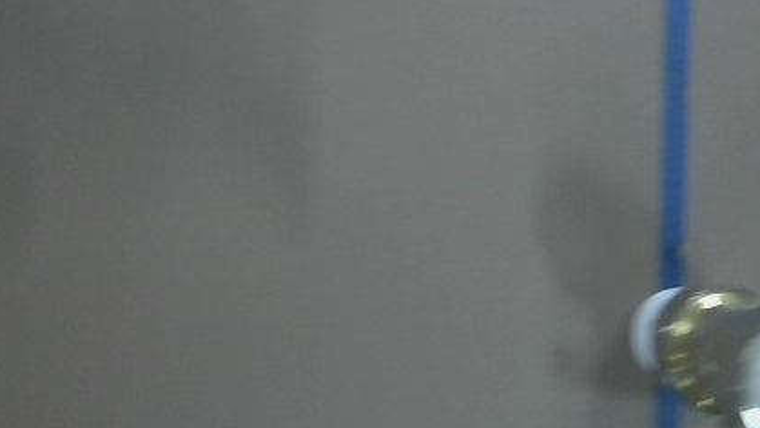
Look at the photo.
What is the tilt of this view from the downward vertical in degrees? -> Approximately 6 degrees.
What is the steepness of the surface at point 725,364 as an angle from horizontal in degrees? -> Approximately 83 degrees.
